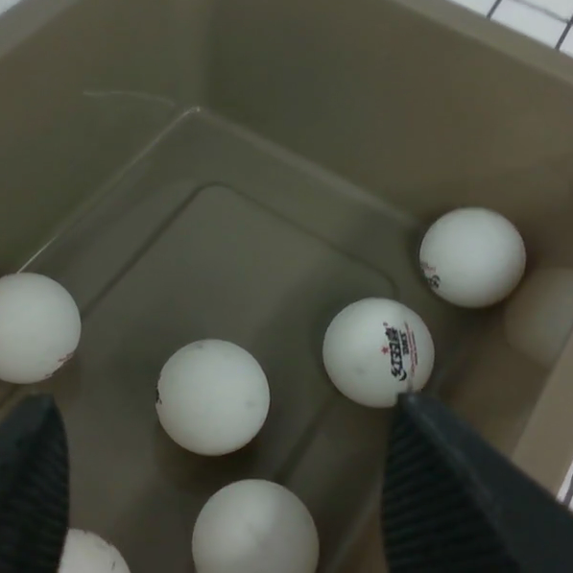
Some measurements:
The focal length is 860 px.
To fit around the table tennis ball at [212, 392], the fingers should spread 39 mm.
